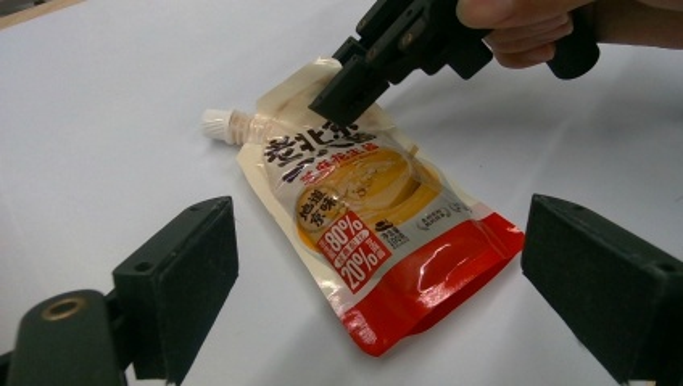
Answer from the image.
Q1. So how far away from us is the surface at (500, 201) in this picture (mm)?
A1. It's roughly 182 mm from the lens.

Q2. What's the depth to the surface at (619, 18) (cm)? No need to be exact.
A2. I'd estimate 18 cm.

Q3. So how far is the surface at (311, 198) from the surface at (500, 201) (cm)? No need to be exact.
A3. I get 10 cm.

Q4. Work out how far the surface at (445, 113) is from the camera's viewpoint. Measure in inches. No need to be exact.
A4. It's roughly 9 in from the lens.

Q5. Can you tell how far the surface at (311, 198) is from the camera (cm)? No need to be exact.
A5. Depth: 17 cm.

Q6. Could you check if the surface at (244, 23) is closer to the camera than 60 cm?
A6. yes

